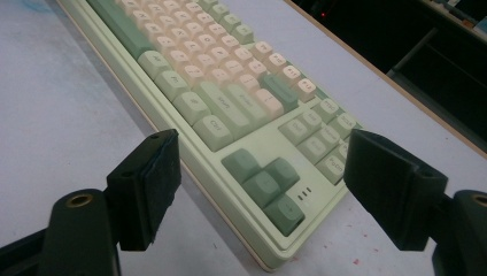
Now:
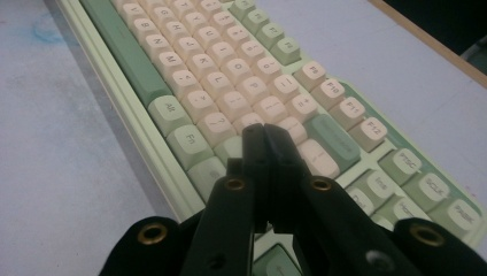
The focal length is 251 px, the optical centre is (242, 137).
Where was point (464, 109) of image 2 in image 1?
[375, 95]
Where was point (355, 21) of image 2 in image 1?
[295, 29]
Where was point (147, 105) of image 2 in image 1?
[137, 57]
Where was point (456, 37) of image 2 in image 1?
[378, 63]
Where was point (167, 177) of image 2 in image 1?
[156, 104]
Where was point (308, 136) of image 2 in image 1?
[261, 86]
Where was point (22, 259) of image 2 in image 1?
[39, 156]
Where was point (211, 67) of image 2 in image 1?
[186, 37]
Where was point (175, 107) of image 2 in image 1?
[160, 59]
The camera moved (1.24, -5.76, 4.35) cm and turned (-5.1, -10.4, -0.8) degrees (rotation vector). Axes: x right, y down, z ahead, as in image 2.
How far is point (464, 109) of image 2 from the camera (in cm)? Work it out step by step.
In image 1: (375, 95)
Lens distortion: small
Corrected for the turn = (375, 95) rotated by (5.1, 10.4, 0.8) degrees = (445, 67)
Shift in y = 67 − 109 = -42 px
Pixels from centre = 67 − 137 = -70 px
Depth = (focal length × move down − pixels from centre × move ahead) / shift = (251 × (-5.76) − (-70) × 4.35) / (-42) = (-1445.76 − (-304.5)) / (-42) = -1141.26 / (-42) = 27.2 cm
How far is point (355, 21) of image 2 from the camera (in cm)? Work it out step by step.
In image 1: (295, 29)
Lens distortion: small
Corrected for the turn = (295, 29) rotated by (5.1, 10.4, 0.8) degrees = (351, -5)
Shift in y = -5 − 21 = -26 px
Pixels from centre = -5 − 137 = -142 px
Depth = (focal length × move down − pixels from centre × move ahead) / shift = (251 × (-5.76) − (-142) × 4.35) / (-26) = (-1445.76 − (-617.7)) / (-26) = -828.06 / (-26) = 31.8 cm
